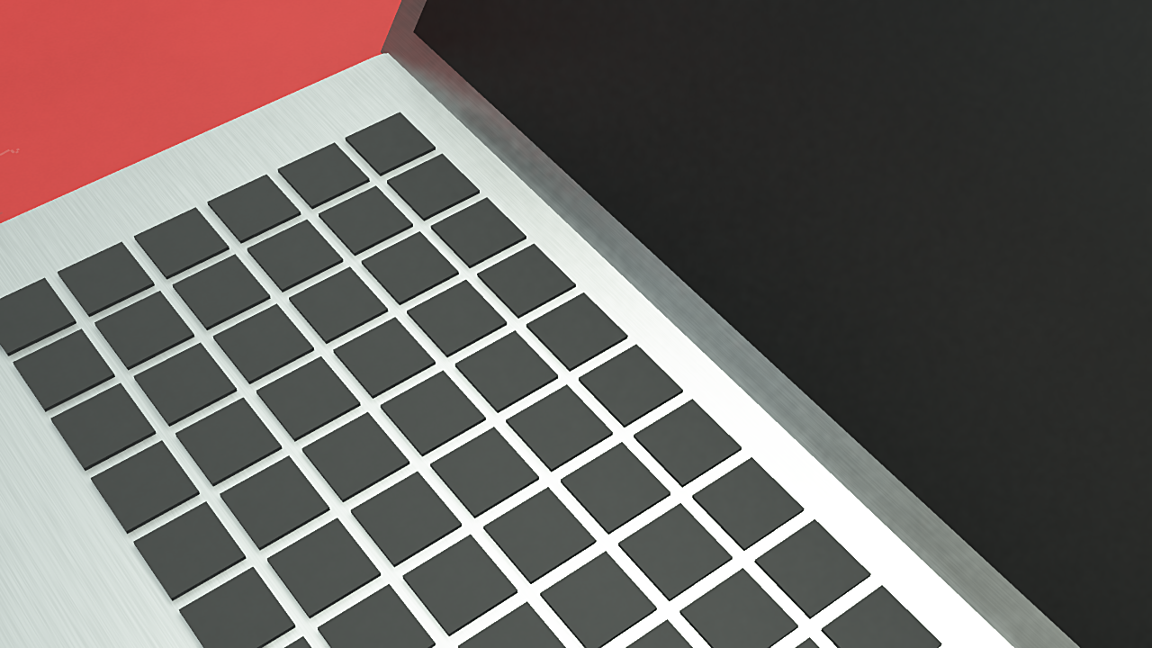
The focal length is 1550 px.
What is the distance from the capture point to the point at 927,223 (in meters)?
0.299

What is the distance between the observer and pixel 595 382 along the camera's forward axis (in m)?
0.331

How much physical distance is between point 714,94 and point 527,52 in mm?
58

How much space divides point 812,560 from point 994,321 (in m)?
0.058

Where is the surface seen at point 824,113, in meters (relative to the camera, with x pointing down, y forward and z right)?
(-0.042, 0.313, 0.050)

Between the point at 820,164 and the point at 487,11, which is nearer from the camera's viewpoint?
the point at 820,164

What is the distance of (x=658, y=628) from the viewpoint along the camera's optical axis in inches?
11.50

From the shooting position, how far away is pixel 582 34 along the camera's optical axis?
1.171 feet

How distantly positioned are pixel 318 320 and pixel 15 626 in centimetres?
9.1

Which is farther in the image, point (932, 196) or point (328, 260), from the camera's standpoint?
point (328, 260)

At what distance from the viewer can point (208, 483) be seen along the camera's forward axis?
1.030 feet

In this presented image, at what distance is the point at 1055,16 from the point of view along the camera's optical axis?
279 millimetres

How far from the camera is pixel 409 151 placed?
37.8 centimetres

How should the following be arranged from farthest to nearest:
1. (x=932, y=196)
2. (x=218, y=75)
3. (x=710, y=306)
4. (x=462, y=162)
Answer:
(x=218, y=75), (x=462, y=162), (x=710, y=306), (x=932, y=196)

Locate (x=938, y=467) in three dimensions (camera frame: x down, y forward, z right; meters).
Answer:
(0.028, 0.300, 0.070)

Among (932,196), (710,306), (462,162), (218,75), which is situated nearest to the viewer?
(932,196)

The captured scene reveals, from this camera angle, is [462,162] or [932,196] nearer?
[932,196]

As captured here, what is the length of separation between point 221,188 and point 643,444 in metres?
0.125

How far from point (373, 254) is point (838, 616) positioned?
13.5 cm

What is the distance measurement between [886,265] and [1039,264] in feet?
0.105

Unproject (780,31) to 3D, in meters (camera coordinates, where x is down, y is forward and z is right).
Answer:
(-0.060, 0.319, 0.042)

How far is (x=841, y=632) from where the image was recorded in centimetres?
29.2

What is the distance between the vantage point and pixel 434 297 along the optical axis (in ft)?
1.138
